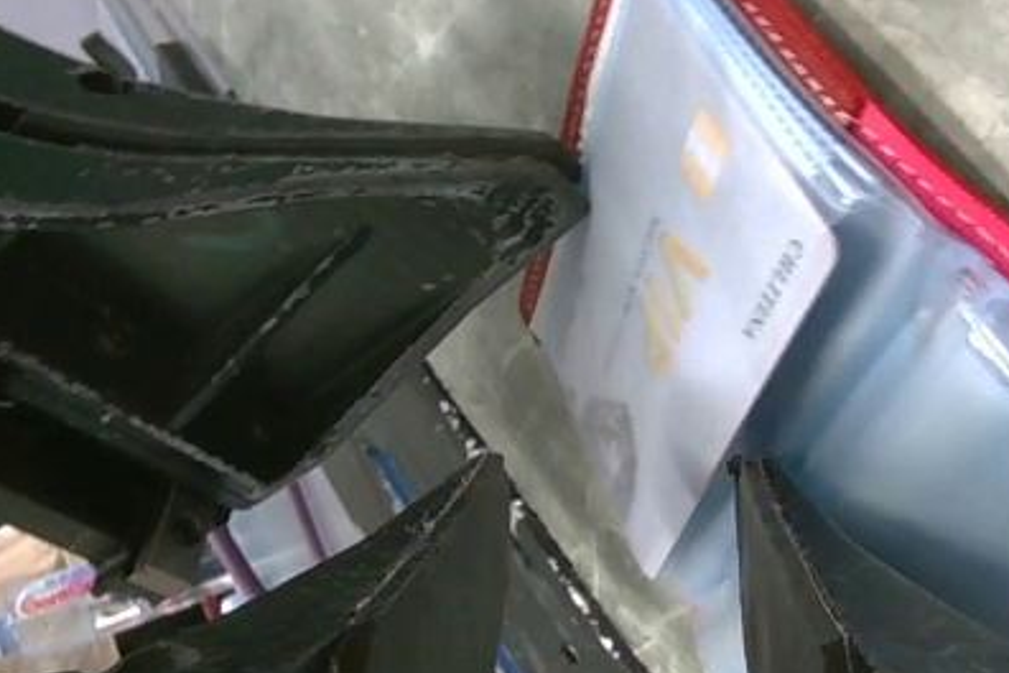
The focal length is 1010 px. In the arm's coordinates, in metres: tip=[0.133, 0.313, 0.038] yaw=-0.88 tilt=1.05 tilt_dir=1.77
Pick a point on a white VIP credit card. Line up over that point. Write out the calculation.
White VIP credit card: pixel (694, 271)
Going straight down, the gripper lands at: (689, 455)
Error right in the picture ≈ -0.001 m
Error up in the picture ≈ 0.030 m
Picture right, in the arm's axes = (cos(yaw), sin(yaw)) = (cos(-0.88), sin(-0.88)) = (0.637, -0.771)
Picture up, in the arm's axes = (-sin(yaw), cos(yaw)) = (0.771, 0.637)
Move = error right · picture right + error up · picture up = -0.001 · (0.637, -0.771) + 0.030 · (0.771, 0.637) = (0.022, 0.020) m
New position = tip + move = (0.133, 0.313) + (0.022, 0.020) = (0.155, 0.333) m
Length of the move = √(0.022² + 0.020²) = 0.030 m
Lined up before moving (within 0.02 m)? 0.030 ≥ 0.02, so no
